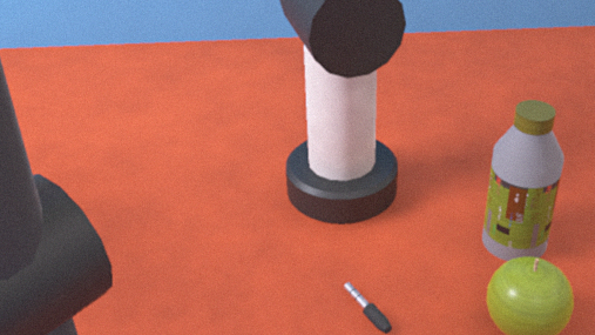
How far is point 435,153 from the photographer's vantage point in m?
0.729

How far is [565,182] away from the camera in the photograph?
68.1 centimetres

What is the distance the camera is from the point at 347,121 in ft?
1.994

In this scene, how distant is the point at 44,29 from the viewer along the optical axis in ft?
3.067

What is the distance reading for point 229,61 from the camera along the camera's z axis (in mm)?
900

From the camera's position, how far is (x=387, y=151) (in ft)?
2.216

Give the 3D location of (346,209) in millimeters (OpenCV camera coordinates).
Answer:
(43, 36, 635)

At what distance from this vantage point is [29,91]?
0.860m

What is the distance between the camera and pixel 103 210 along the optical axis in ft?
2.235

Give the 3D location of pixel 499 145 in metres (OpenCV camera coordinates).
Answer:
(0.157, -0.017, 0.567)

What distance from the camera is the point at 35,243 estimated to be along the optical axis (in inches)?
12.32

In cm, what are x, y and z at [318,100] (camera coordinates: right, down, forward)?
(1.8, -5.5, 60.4)
